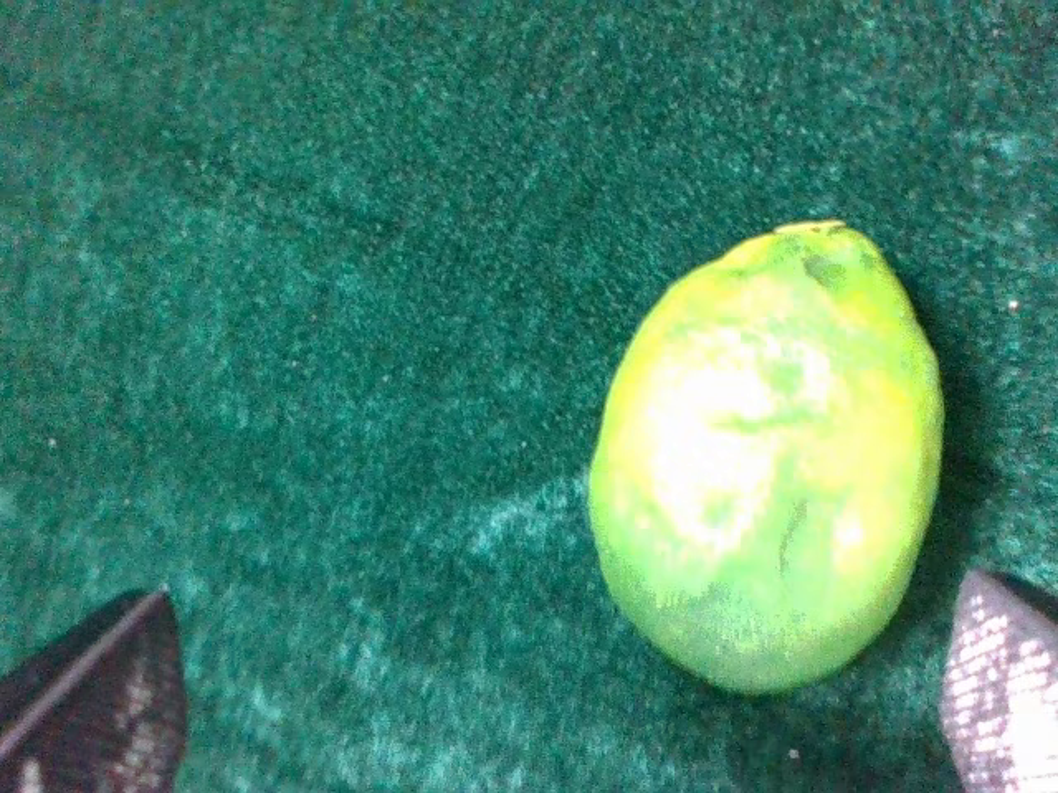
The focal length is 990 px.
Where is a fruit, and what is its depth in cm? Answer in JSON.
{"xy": [766, 461], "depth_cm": 15.2}
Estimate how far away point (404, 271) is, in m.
0.234
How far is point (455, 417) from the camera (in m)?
0.237
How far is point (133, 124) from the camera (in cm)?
24.5
